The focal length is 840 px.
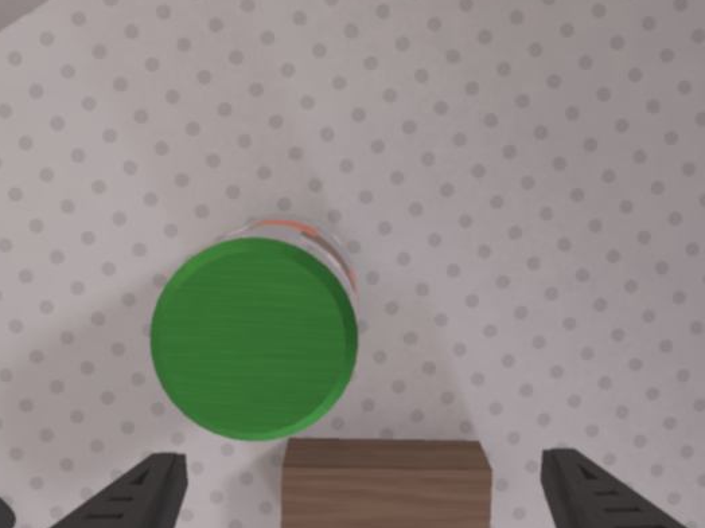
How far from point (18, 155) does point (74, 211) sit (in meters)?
0.035

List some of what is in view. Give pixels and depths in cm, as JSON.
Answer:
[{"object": "block", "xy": [385, 500], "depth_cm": 35.8}, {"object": "can", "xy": [258, 329], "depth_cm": 26.4}]

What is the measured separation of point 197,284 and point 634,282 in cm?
21.7

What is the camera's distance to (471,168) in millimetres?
379

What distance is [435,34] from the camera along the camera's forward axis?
372mm

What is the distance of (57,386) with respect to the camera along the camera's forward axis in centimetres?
39.1

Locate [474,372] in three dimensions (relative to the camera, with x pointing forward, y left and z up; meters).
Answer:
(0.391, -0.057, -0.051)

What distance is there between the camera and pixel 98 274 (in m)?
0.385

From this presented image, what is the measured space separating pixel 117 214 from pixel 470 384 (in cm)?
17.9

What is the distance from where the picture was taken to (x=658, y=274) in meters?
0.385

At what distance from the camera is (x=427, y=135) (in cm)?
37.7

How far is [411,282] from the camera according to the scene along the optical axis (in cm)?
38.5

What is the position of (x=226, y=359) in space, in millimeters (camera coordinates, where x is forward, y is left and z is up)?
(265, 39, -30)

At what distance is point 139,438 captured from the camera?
39.5 centimetres
